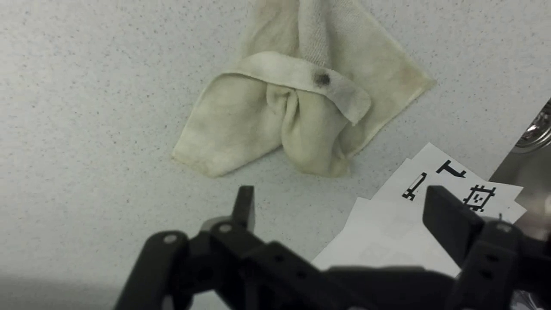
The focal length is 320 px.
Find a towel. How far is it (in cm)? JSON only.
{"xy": [324, 78], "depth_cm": 30.4}
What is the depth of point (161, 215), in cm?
38.2
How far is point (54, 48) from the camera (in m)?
0.277
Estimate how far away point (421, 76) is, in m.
0.316
